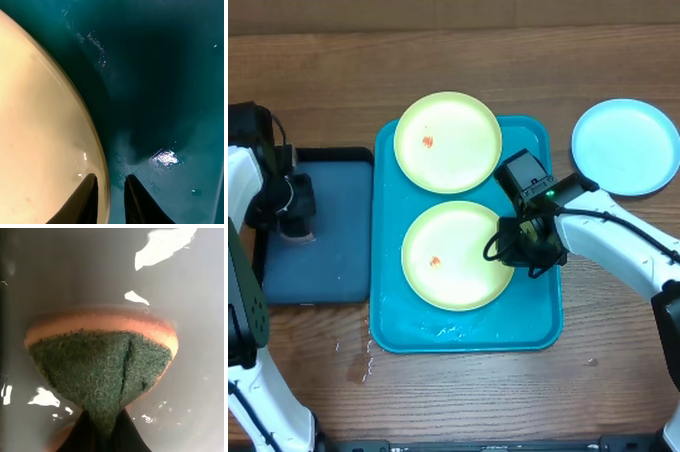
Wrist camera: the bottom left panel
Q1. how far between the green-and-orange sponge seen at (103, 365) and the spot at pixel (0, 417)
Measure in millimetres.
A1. 63 millimetres

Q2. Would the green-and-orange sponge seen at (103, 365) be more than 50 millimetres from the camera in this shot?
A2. yes

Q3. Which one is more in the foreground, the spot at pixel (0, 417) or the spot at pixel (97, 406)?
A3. the spot at pixel (97, 406)

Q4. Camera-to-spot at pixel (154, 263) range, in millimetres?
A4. 78 millimetres

